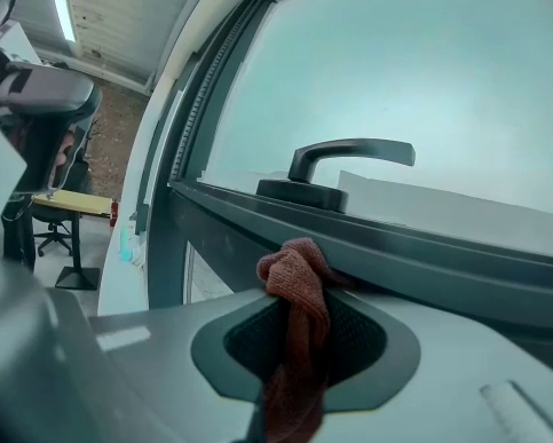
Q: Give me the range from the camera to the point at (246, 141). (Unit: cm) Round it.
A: approximately 33 centimeters
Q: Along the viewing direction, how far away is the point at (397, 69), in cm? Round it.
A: approximately 12 centimeters
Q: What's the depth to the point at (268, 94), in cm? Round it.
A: approximately 30 centimeters
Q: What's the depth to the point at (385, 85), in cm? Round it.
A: approximately 13 centimeters
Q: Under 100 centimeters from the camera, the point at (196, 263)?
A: yes
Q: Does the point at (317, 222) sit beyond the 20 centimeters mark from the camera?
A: no
